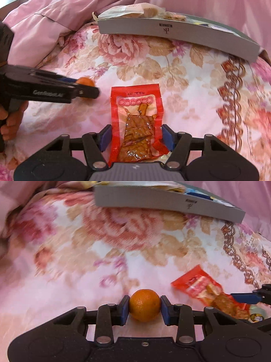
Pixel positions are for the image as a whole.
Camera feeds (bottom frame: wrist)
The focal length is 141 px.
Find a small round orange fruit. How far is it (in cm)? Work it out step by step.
Location: (144, 304)
Opposite edges: (145, 288), (145, 322)
Size in pixels = 322 − 288 = 34 px
Real size ≈ 3.3 cm
Depth = focal length × real size ÷ size in pixels = 141 × 3.3 ÷ 34 = 13.7 cm
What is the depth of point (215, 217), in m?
0.276
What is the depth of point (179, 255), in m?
0.242
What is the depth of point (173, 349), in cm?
5.4
